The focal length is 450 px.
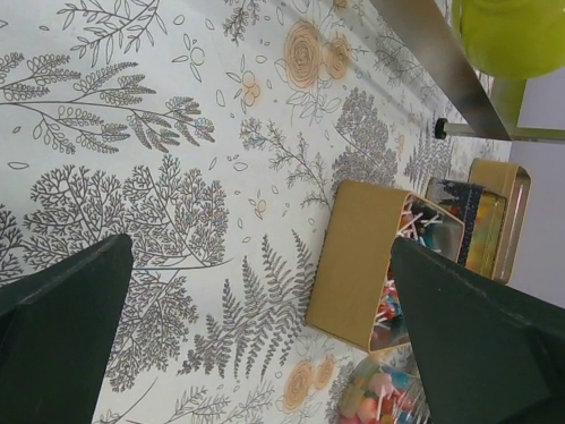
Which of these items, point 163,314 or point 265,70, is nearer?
point 163,314

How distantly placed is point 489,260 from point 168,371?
20.53 inches

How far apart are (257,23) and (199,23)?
0.132ft

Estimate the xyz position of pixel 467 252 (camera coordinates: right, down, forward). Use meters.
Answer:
(0.192, 0.042, 0.471)

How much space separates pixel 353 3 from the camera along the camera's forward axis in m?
0.294

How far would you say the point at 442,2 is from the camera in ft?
1.393

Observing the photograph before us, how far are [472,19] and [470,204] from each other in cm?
21.0

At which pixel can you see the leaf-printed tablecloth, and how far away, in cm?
(139, 86), 17.6 cm

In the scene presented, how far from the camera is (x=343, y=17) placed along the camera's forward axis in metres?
0.287

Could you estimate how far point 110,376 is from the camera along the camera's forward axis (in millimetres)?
195

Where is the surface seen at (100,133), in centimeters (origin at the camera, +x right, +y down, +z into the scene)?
(-7.0, -3.0, 16.6)

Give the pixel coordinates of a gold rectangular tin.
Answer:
(359,269)

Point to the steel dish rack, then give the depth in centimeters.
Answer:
(410, 18), 22.2 centimeters

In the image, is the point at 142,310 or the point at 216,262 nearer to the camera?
the point at 142,310

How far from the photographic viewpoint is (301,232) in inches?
11.82

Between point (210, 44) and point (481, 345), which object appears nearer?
point (481, 345)

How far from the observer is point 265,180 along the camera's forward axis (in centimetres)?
25.6

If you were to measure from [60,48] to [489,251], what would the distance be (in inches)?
23.76

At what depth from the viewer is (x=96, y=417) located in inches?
7.62

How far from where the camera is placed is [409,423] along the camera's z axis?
16.72 inches
